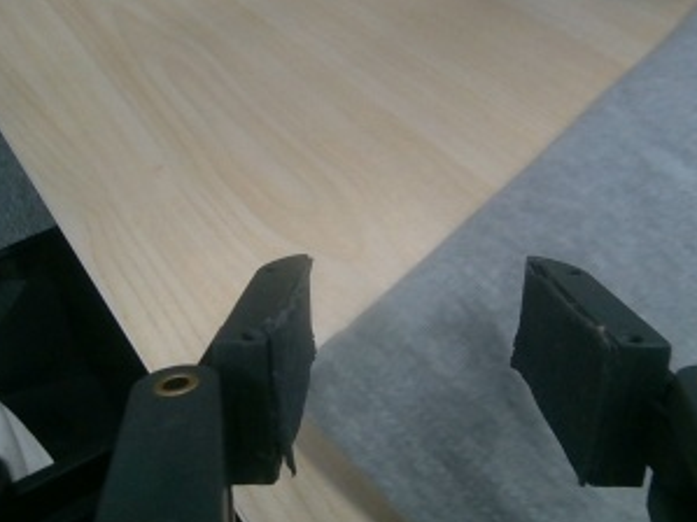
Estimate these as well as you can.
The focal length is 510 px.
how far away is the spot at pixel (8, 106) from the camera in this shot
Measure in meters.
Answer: 0.202
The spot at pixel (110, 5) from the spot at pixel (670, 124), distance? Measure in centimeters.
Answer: 24.0
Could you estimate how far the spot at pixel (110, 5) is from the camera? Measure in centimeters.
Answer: 23.6
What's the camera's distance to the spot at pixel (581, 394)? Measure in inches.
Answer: 2.9
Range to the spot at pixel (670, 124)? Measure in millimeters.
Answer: 166
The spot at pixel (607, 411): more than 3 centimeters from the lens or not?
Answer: Yes.
